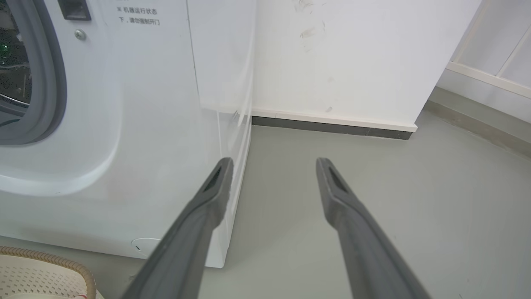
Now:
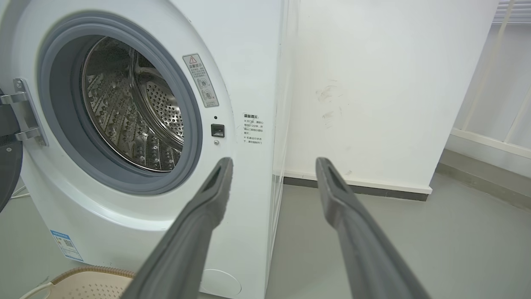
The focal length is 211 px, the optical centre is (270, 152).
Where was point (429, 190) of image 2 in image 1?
[414, 128]
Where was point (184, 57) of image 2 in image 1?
out of view
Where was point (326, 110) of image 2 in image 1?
[305, 24]
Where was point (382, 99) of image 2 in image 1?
[377, 10]
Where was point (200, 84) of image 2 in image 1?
out of view
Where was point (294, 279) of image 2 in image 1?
[262, 234]
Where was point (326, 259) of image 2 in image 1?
[300, 209]
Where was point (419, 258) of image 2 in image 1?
[400, 201]
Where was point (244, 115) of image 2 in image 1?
out of view
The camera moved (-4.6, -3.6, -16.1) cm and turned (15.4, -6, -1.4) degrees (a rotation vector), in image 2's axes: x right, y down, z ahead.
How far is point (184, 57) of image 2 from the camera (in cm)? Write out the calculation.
Match in image 1: out of view, so can't triangulate
Depth by eye ≈ 31.6 cm
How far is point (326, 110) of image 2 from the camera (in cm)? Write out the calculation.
Match in image 1: (305, 24)
Lens distortion: small
Without the rotation = (305, 24) rotated by (-15.4, 6, 1.4) degrees = (325, 91)
Parallax in y = 91 - 110 = -19 px
Pixels from centre = 91 - 152 = -61 px
Depth = (focal length × move down - pixels from centre × move ahead) / parallax = (211 × (-3.6) - (-61) × (-16.1)) / (-19) = (-759.6 - 982.1) / (-19) = -1741.7 / (-19) = 91.7 cm
